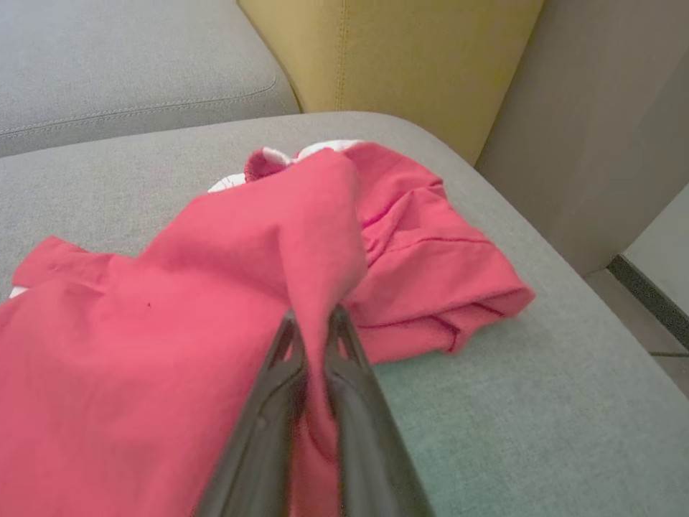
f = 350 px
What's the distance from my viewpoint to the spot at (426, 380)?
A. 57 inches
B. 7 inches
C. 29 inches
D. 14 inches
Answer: B. 7 inches
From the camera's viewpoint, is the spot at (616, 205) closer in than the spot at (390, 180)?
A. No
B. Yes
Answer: A. No
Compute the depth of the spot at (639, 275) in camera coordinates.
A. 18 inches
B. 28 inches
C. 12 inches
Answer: B. 28 inches
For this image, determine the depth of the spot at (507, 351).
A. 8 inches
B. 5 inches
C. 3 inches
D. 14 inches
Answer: A. 8 inches
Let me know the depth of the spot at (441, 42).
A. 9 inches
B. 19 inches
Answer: B. 19 inches
